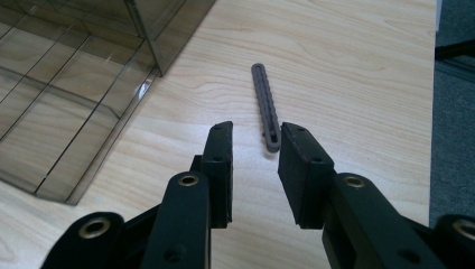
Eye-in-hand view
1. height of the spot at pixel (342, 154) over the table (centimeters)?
0.0 centimetres
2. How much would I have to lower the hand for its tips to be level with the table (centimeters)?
5.7 centimetres
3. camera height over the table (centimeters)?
16.2 centimetres
